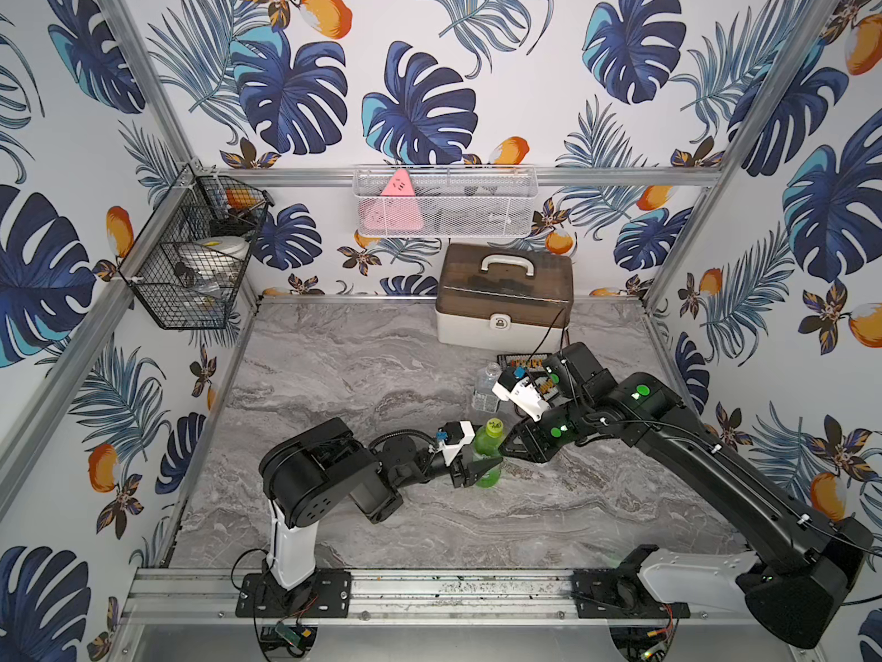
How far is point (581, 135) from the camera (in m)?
0.899
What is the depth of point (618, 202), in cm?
102.9
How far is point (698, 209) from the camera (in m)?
1.010
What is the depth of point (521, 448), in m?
0.702
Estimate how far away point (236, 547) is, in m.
0.820
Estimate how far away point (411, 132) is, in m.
0.890
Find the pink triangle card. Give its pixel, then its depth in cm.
(397, 208), 92.0 cm
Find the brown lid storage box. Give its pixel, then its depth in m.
(487, 297), 0.968 m
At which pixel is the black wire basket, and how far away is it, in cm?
(186, 268), 84.1 cm
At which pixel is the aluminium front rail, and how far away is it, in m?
(463, 595), 0.772 m
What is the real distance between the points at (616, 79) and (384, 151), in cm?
48.9
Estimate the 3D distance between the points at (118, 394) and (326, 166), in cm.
61.0
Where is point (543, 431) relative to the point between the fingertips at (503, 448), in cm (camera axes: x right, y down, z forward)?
4.4, -4.8, -8.9
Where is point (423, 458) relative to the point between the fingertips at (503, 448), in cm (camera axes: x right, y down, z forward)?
-13.8, 3.0, 5.0
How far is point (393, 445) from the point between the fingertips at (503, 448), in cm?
18.9
